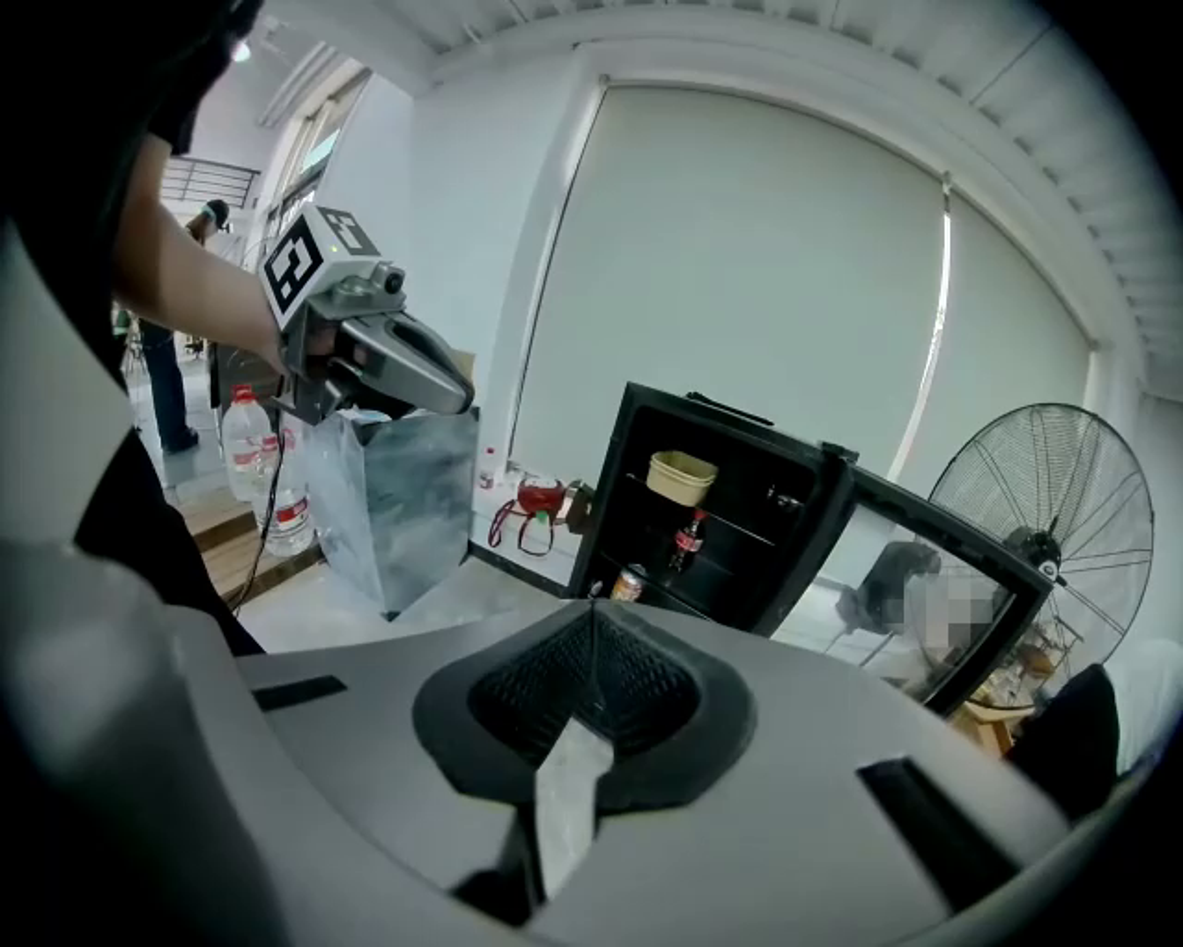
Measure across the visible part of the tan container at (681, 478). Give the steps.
Real size ≈ 11.8 cm
Opposite edges: (649, 465), (709, 489)
Apparent size = √((709 - 649)² + (489 - 465)²) = 65 px
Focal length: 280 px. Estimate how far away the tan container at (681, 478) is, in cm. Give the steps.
Depth = focal length · real size / apparent size = 280 · 11.8 / 65 = 50.8 cm
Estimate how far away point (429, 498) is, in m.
0.987
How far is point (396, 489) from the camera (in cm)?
81.4
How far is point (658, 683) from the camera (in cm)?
7.3
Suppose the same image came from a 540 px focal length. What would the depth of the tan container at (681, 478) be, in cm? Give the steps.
Depth = focal length · real size / apparent size = 540 · 11.8 / 65 = 98.0 cm
